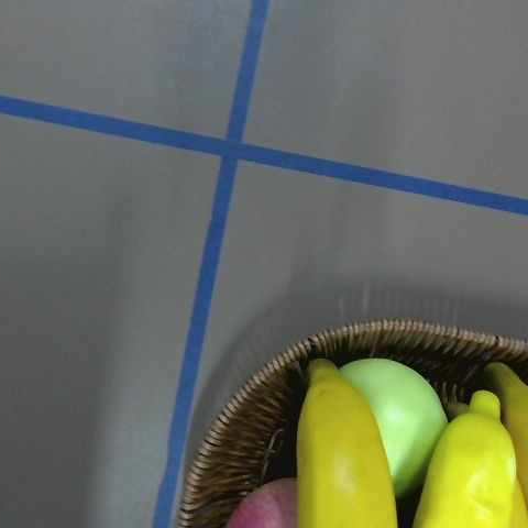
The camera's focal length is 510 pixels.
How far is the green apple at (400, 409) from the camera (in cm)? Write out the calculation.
Real size: about 5.2 cm
Endpoints: (377, 358), (426, 466)
Size in pixels = sqrt((426 - 377)^2 + (466 - 358)^2) = 119 px
Depth = focal length * real size / size in pixels = 510 * 5.2 / 119 = 22.3 cm
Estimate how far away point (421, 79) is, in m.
0.313
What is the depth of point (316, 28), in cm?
30.7
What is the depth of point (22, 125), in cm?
29.2
